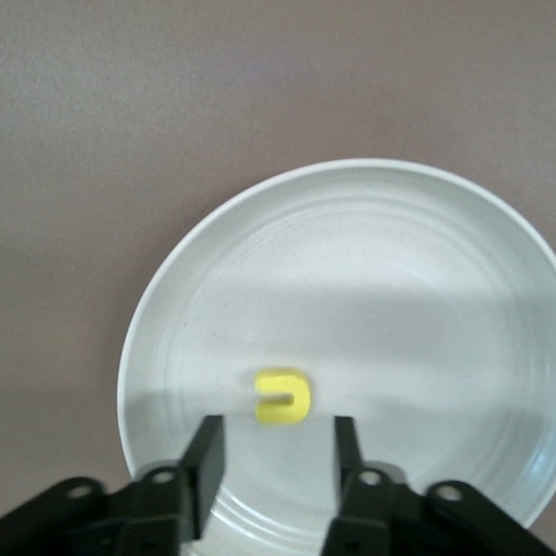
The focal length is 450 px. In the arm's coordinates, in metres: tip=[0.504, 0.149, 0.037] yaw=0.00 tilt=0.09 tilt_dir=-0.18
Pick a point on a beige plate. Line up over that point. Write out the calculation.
Beige plate: pixel (401, 291)
Spot straight below the gripper: (277, 403)
Error right in the picture ~ 0.056 m
Error up in the picture ~ 0.049 m
Picture right, in the arm's axes = (cos(yaw), sin(yaw)) = (cos(0.00), sin(0.00)) = (1.000, 0.000)
Picture up, in the arm's axes = (-sin(yaw), cos(yaw)) = (0.000, 1.000)
Move = error right * picture right + error up * picture up = 0.056 * (1.000, 0.000) + 0.049 * (0.000, 1.000) = (0.056, 0.049) m
New position = tip + move = (0.504, 0.149) + (0.056, 0.049) = (0.560, 0.198) m
Length of the move = sqrt(0.056**2 + 0.049**2) = 0.074 m
Already lined up (within 0.02 m)? 0.074 >= 0.02, so no
